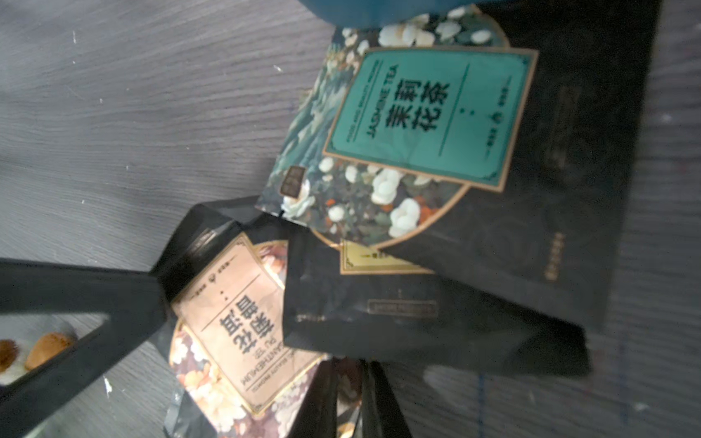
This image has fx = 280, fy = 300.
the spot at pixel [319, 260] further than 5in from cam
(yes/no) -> no
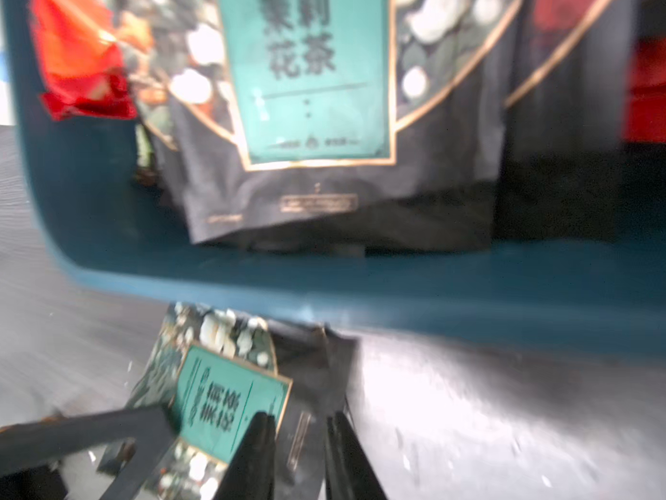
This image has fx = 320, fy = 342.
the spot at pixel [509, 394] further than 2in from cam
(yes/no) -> yes
